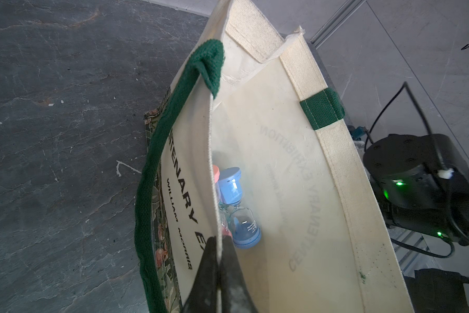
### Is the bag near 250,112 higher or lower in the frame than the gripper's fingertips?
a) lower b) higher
b

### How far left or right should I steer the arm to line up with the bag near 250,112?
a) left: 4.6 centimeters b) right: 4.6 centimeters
b

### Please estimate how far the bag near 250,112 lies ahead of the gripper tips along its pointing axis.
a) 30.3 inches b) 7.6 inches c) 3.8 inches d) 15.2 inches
b

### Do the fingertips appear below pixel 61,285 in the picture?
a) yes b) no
b

